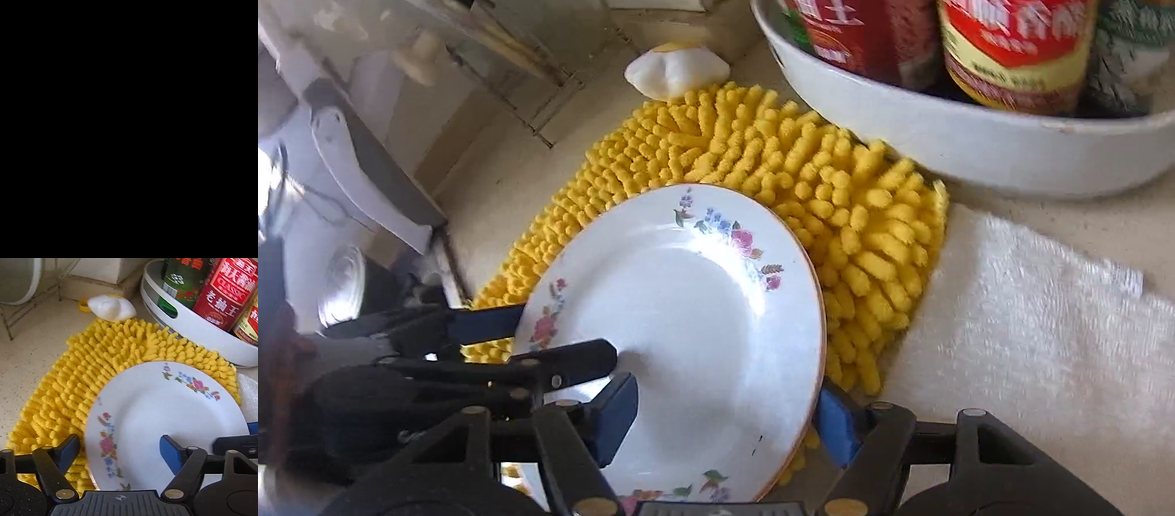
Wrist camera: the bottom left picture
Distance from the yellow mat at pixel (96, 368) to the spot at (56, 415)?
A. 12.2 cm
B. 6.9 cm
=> B. 6.9 cm
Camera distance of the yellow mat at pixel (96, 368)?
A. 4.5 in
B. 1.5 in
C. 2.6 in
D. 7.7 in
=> D. 7.7 in
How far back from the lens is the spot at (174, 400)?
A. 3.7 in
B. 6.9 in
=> B. 6.9 in
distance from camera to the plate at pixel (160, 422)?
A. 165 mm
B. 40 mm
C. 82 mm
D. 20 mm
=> A. 165 mm
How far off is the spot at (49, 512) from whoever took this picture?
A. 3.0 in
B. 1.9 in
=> B. 1.9 in
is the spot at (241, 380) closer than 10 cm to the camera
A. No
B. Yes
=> A. No
